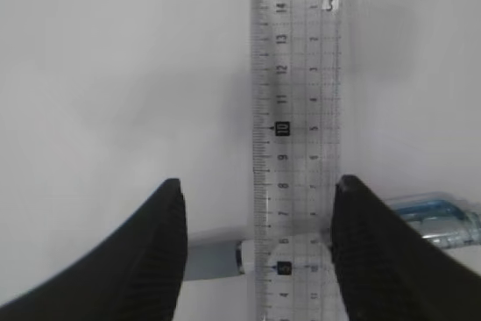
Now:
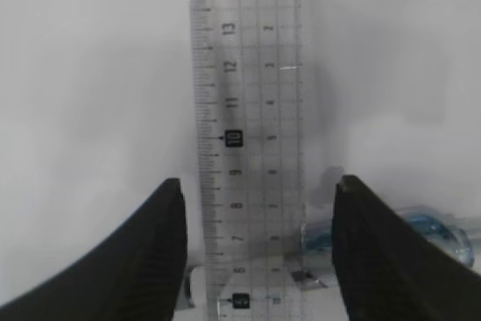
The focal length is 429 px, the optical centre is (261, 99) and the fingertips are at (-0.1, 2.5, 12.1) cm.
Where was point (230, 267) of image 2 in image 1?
[276, 238]
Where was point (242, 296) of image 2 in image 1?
[285, 263]
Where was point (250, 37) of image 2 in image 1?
[298, 46]
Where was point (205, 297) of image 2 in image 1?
[253, 264]
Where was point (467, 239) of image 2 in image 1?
[479, 221]
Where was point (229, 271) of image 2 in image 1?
[275, 241]
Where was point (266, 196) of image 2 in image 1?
[308, 178]
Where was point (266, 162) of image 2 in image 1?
[309, 149]
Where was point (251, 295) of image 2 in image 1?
[292, 263]
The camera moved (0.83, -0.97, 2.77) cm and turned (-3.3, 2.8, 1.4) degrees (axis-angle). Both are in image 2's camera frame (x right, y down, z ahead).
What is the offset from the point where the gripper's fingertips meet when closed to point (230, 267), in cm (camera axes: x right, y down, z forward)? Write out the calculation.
Same point in image 1: (276, 238)
Lens distortion: small
Corrected for the turn = (276, 238) rotated by (3.3, -2.8, -1.4) degrees = (258, 211)
Shift in y = 211 - 267 = -56 px
Pixels from centre = 211 - 99 = 112 px
Depth = (focal length * move down - pixels from centre * move ahead) / shift = (429 * (-0.97) - 112 * 2.77) / (-56) = (-416.13 - 310.24) / (-56) = -726.37 / (-56) = 13.0 cm
Right of the camera = (x - centre x) * depth / focal length = (230 - 261) * 13.0 / 429 = -0.9 cm
Down from the camera = (y - centre y) * depth / focal length = (267 - 99) * 13.0 / 429 = 5.1 cm
Offset = (right, down, depth) - fingertips = (-0.9, 5.1, 13.0) - (-0.1, 2.5, 12.1) = (-0.8, 2.6, 0.9) cm
Between the fingers? no
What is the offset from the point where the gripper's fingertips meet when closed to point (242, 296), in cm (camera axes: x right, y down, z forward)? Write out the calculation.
Same point in image 1: (285, 263)
Lens distortion: small
Corrected for the turn = (285, 263) rotated by (3.3, -2.8, -1.4) degrees = (267, 235)
Shift in y = 235 - 296 = -61 px
Pixels from centre = 235 - 99 = 136 px
Depth = (focal length * move down - pixels from centre * move ahead) / shift = (429 * (-0.97) - 136 * 2.77) / (-61) = (-416.13 - 376.72) / (-61) = -792.85 / (-61) = 13.0 cm
Right of the camera = (x - centre x) * depth / focal length = (242 - 261) * 13.0 / 429 = -0.6 cm
Down from the camera = (y - centre y) * depth / focal length = (296 - 99) * 13.0 / 429 = 6.0 cm
Offset = (right, down, depth) - fingertips = (-0.6, 6.0, 13.0) - (-0.1, 2.5, 12.1) = (-0.5, 3.5, 0.9) cm
Between the fingers? no
